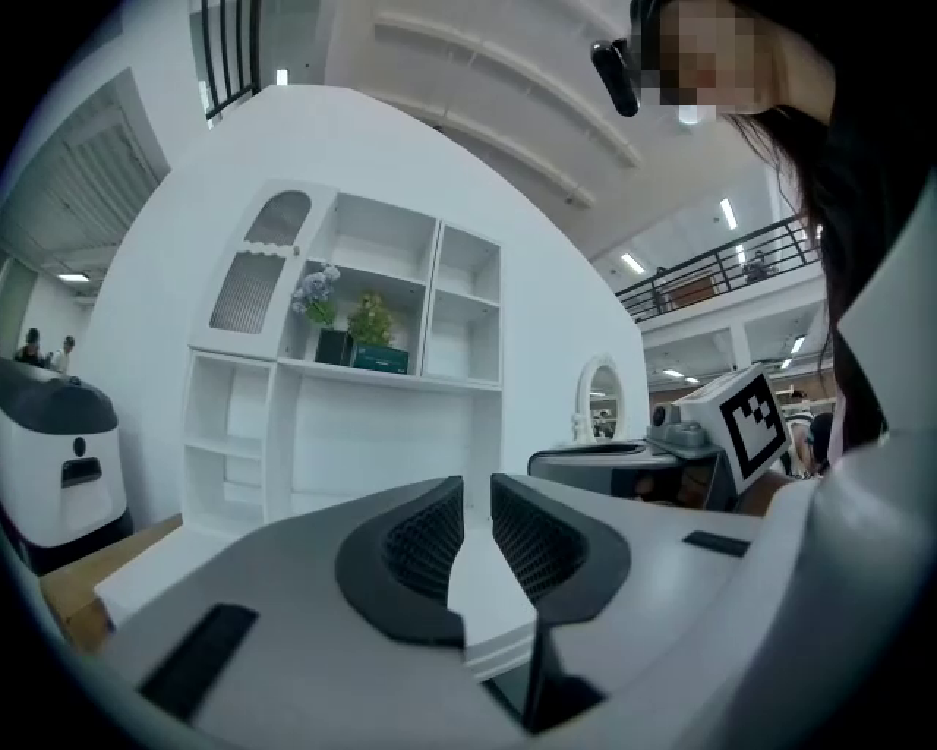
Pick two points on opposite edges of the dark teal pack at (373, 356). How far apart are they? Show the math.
True size ~ 15.8 cm
Opposite edges: (354, 354), (408, 362)
Apparent size = sqrt((408 - 354)**2 + (362 - 354)**2) = 55 px
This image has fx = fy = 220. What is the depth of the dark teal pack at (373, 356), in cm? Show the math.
Distance from the camera = focal length * true size / apparent size = 220 * 15.8 / 55 = 63.2 cm
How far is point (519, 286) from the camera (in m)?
1.23
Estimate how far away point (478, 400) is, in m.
0.91
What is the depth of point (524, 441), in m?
1.06
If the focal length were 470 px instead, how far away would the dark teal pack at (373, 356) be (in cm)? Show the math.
Distance from the camera = focal length * true size / apparent size = 470 * 15.8 / 55 = 135.0 cm
